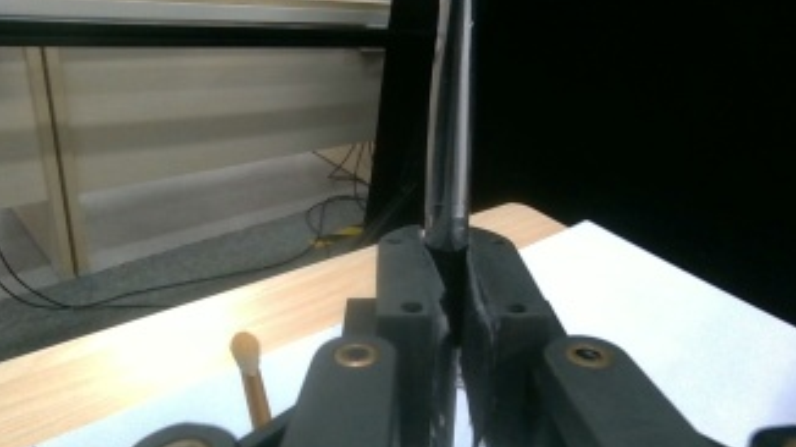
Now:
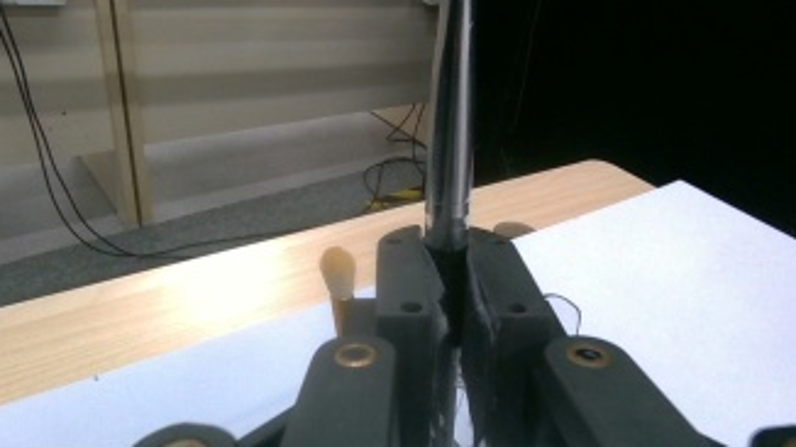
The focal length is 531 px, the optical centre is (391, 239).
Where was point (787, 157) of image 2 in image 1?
[691, 189]
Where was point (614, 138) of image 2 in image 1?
[541, 173]
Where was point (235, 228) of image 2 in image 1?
[177, 273]
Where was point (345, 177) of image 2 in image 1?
[288, 217]
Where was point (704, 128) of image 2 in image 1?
[619, 163]
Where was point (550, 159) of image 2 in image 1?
[485, 195]
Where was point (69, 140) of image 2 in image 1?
out of view
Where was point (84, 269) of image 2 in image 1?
[15, 325]
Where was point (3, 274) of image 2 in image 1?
out of view
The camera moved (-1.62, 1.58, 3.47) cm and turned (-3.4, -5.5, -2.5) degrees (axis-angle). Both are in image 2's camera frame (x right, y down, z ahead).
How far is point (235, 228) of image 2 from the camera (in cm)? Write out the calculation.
Match in image 1: (177, 273)
Lens distortion: small
Without the rotation = (177, 273) rotated by (3.4, 5.5, 2.5) degrees = (234, 233)
Shift in y = 233 - 228 = 5 px, too small to triangulate
Estimated depth ≈ 161.2 cm
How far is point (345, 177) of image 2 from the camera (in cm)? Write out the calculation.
Match in image 1: (288, 217)
Lens distortion: small
Without the rotation = (288, 217) rotated by (3.4, 5.5, 2.5) degrees = (341, 182)
Shift in y = 182 - 177 = 5 px, too small to triangulate
Estimated depth ≈ 199.8 cm
